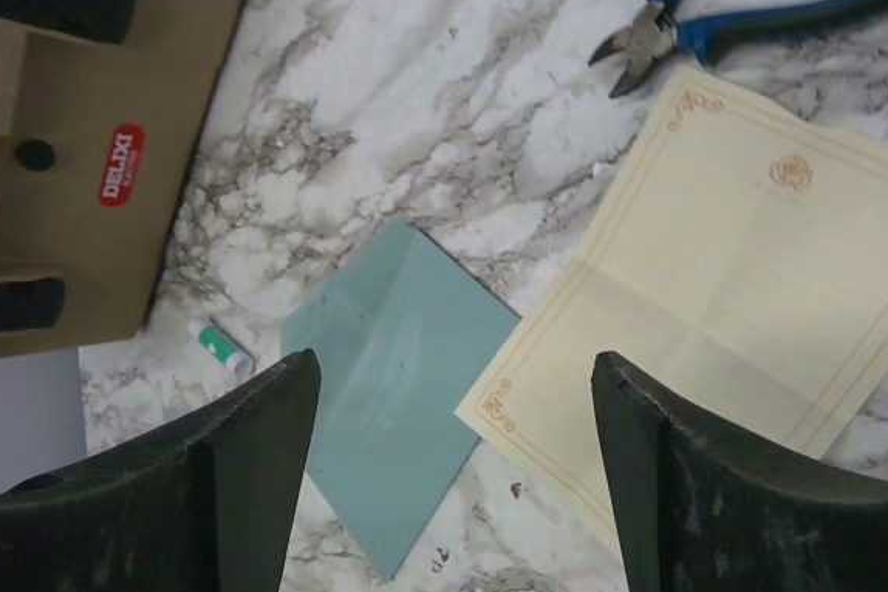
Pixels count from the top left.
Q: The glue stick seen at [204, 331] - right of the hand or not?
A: no
